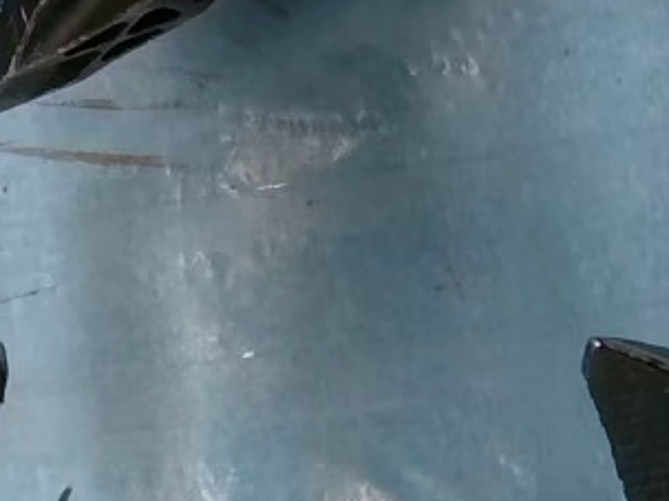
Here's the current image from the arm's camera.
- the depth at the point at [87, 272]?
[A] 332 millimetres
[B] 174 millimetres
- [B]
- From where this photo was taken, how far away is the point at [544, 18]?
[A] 371 millimetres
[B] 253 millimetres
[C] 172 millimetres
- [C]
- What's the depth of the point at [469, 56] in this frame?
[A] 173 millimetres
[B] 108 millimetres
[C] 42 millimetres
[D] 68 millimetres
- [A]
- Is distance camera to the point at [87, 493] smaller than 300 millimetres?
[A] No
[B] Yes
- [B]
